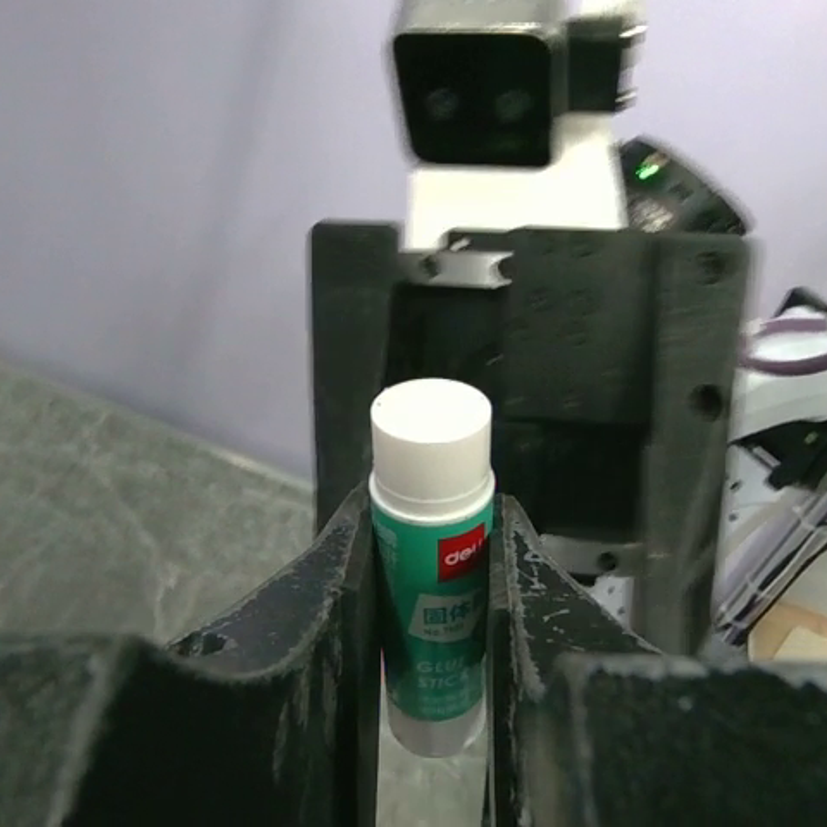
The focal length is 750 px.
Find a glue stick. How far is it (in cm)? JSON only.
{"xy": [429, 412], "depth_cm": 10.6}
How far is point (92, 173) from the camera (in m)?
0.76
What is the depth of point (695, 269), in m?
0.17
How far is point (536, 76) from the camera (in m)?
0.18
